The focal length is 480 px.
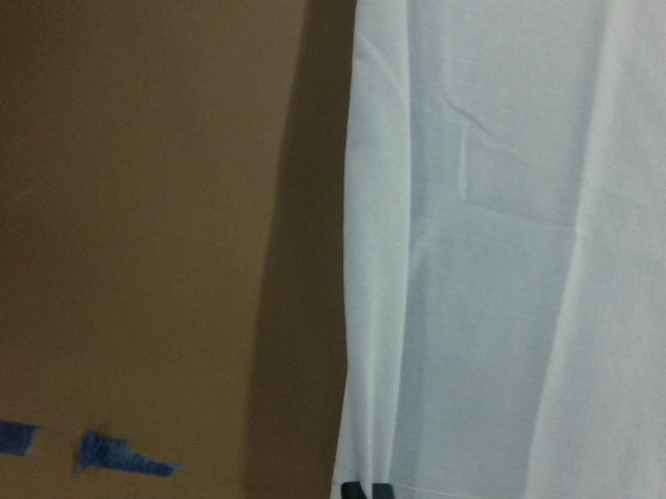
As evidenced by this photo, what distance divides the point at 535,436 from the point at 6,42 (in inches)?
9.90

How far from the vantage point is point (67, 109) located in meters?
0.165

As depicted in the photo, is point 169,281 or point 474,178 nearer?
point 169,281

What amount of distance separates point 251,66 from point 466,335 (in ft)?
0.449

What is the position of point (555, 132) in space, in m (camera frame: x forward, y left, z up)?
(0.217, -0.099, 0.054)

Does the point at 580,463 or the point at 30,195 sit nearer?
the point at 30,195

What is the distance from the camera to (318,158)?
187 mm

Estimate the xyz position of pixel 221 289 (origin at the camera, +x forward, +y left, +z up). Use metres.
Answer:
(0.176, 0.041, -0.014)

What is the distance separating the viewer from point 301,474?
18.0 cm

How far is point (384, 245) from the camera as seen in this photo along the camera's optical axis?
17.7cm

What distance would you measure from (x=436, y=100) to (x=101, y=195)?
0.135 metres

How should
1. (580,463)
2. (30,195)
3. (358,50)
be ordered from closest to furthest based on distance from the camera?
(30,195) < (358,50) < (580,463)

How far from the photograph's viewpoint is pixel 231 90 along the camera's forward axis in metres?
0.180

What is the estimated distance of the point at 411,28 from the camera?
0.200 m

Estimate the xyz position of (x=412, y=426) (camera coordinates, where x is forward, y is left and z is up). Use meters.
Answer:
(0.193, -0.032, -0.070)

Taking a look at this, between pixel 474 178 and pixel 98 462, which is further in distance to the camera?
pixel 474 178

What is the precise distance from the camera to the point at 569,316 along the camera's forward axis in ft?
0.704

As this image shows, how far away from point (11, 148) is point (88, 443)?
0.334 feet

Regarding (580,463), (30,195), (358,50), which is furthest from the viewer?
(580,463)

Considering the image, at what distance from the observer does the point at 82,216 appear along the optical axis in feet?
0.540

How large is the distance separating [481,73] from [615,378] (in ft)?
0.492

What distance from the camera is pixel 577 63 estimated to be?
22.2 centimetres

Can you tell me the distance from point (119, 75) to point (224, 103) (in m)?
0.037
